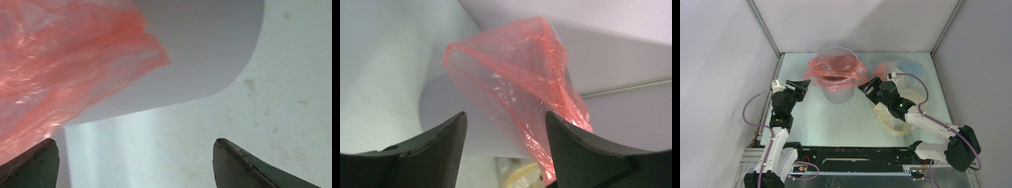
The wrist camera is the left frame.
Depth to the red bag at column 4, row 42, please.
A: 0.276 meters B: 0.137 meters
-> B
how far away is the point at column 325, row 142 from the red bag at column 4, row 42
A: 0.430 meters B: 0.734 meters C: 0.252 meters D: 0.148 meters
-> C
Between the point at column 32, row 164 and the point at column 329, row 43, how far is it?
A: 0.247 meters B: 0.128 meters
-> A
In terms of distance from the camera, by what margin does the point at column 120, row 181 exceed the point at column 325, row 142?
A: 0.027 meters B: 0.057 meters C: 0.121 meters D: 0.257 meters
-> D
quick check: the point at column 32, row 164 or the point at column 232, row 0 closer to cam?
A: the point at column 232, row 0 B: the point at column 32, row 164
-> B
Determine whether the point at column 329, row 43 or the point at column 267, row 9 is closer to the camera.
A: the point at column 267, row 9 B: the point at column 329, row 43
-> B
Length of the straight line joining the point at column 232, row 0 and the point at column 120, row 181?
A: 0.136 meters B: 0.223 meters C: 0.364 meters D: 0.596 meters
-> C
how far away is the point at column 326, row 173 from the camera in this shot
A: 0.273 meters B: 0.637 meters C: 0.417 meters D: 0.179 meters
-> A
